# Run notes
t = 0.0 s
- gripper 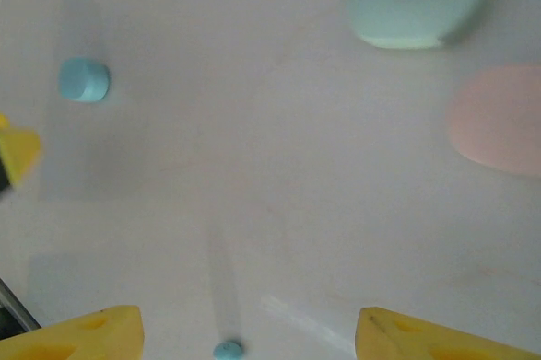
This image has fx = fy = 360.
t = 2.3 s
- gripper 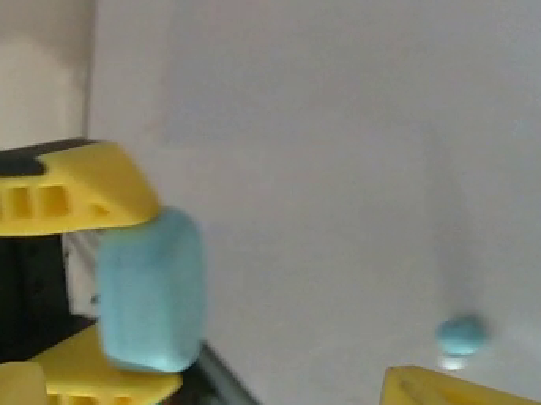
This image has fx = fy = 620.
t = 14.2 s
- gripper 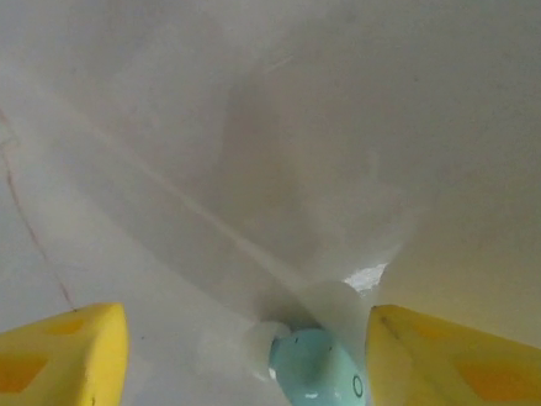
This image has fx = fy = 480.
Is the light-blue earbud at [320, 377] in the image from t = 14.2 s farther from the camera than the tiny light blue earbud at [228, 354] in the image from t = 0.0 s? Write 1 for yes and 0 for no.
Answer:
0
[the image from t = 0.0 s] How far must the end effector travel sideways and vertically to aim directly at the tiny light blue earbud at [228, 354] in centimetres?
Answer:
left 1.3, then down 13.7
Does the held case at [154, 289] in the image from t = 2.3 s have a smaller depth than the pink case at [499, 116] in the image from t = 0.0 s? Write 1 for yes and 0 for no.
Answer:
0
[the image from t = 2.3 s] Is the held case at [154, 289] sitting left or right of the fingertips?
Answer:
left
